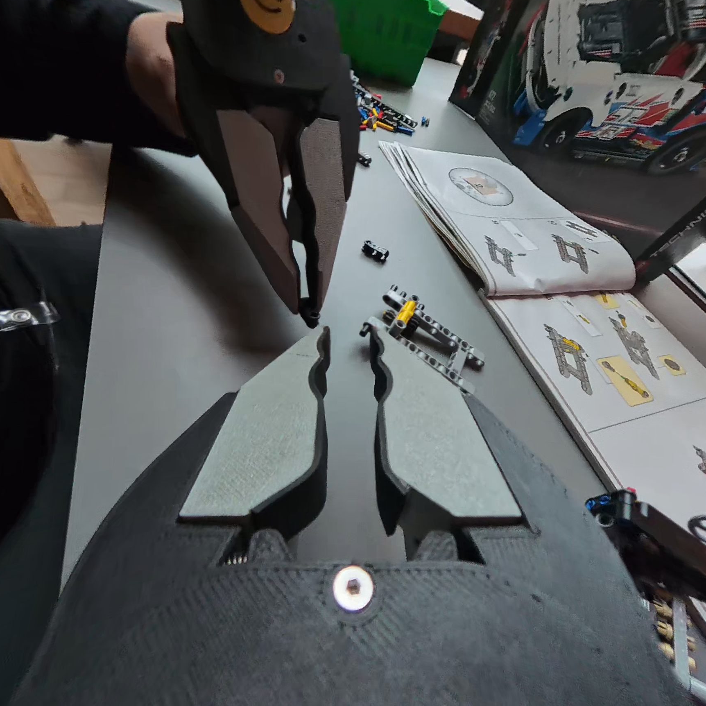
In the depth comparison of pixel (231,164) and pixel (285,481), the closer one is pixel (285,481).
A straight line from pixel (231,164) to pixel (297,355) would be 110 millimetres long.
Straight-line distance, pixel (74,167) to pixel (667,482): 1857 millimetres.
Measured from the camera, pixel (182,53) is 147 millimetres away.
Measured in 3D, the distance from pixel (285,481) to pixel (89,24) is 291 millimetres.
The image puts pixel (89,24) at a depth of 199 millimetres.
